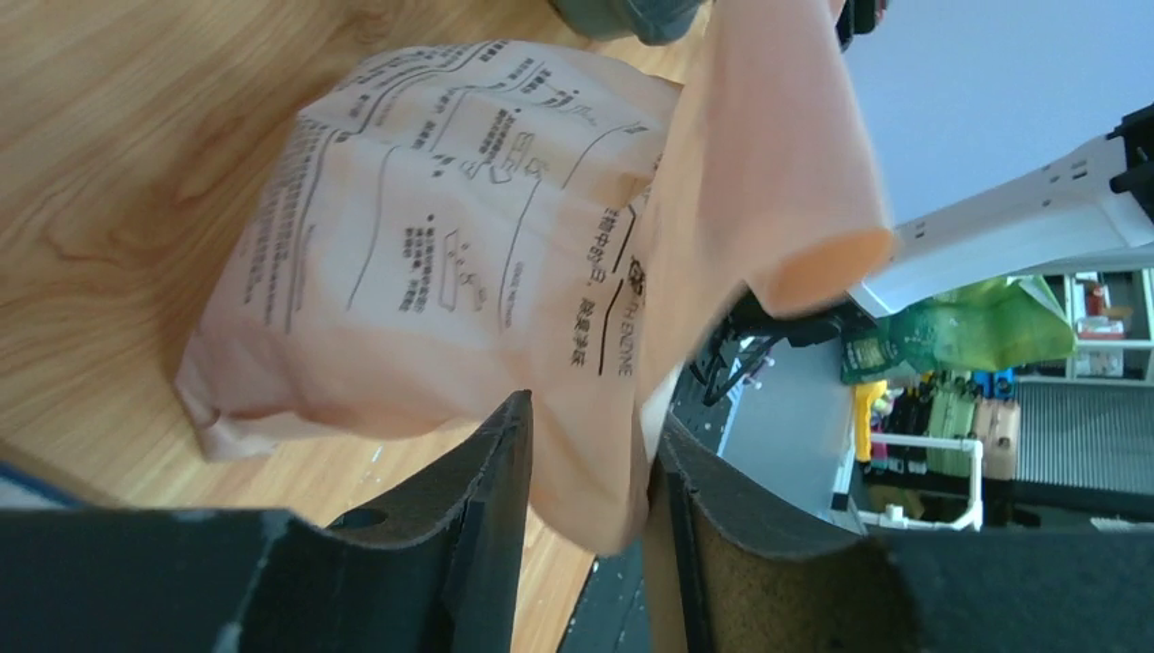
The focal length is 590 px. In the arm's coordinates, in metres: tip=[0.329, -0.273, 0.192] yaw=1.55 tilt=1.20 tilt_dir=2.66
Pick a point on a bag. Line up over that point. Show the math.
Bag: pixel (474, 261)
Where the gripper would land: (453, 396)
Gap right in the picture: about 0.002 m
Gap up in the picture: about 0.042 m
Picture right, in the arm's axes = (cos(yaw), sin(yaw)) = (cos(1.55), sin(1.55)) = (0.021, 1.000)
Picture up, in the arm's axes = (-sin(yaw), cos(yaw)) = (-1.000, 0.021)
Move = gap right * picture right + gap up * picture up = 0.002 * (0.021, 1.000) + 0.042 * (-1.000, 0.021) = (-0.042, 0.003) m
Target = tip + move = (0.329, -0.273) + (-0.042, 0.003) = (0.287, -0.270) m
Distance to move = sqrt((-0.042)^2 + 0.003^2) = 0.042 m
Lined up before the move (within 0.02 m)? 0.042 >= 0.02, so no
